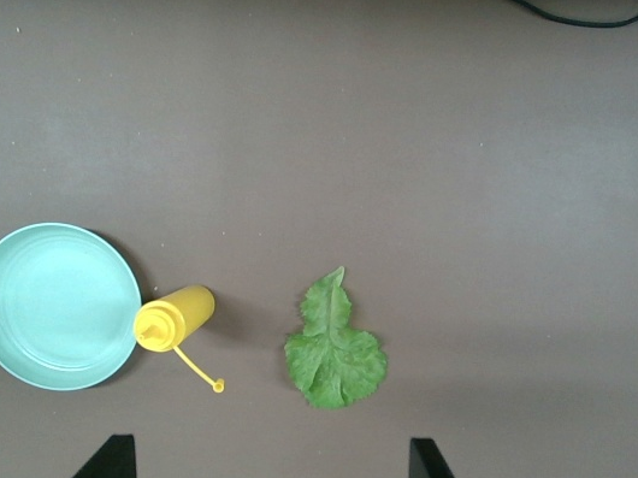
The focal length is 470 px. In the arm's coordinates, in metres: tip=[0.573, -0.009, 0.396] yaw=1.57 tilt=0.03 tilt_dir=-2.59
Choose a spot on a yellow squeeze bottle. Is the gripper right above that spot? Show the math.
Yellow squeeze bottle: pixel (169, 318)
Spot straight below the gripper: (300, 298)
Offset right in the picture ≈ -0.113 m
Offset up in the picture ≈ 0.003 m
Picture right, in the arm's axes = (cos(yaw), sin(yaw)) = (cos(1.57), sin(1.57)) = (0.001, 1.000)
Picture up, in the arm's axes = (-sin(yaw), cos(yaw)) = (-1.000, 0.001)
Move = offset right × picture right + offset up × picture up = -0.113 × (0.001, 1.000) + 0.003 × (-1.000, 0.001) = (-0.003, -0.113) m
Target = tip + move = (0.573, -0.009) + (-0.003, -0.113) = (0.570, -0.122) m
Length of the move = √((-0.003)² + (-0.113)²) = 0.113 m
Lined up (within 0.02 m)? 0.113 ≥ 0.02, so no
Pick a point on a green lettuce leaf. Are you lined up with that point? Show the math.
Green lettuce leaf: pixel (337, 361)
Spot straight below the gripper: (300, 298)
Offset right in the picture ≈ 0.044 m
Offset up in the picture ≈ -0.076 m
Picture right, in the arm's axes = (cos(yaw), sin(yaw)) = (cos(1.57), sin(1.57)) = (0.001, 1.000)
Picture up, in the arm's axes = (-sin(yaw), cos(yaw)) = (-1.000, 0.001)
Move = offset right × picture right + offset up × picture up = 0.044 × (0.001, 1.000) + (-0.076) × (-1.000, 0.001) = (0.076, 0.044) m
Target = tip + move = (0.573, -0.009) + (0.076, 0.044) = (0.649, 0.035) m
Length of the move = √(0.076² + 0.044²) = 0.088 m
Lined up (within 0.02 m)? 0.088 ≥ 0.02, so no
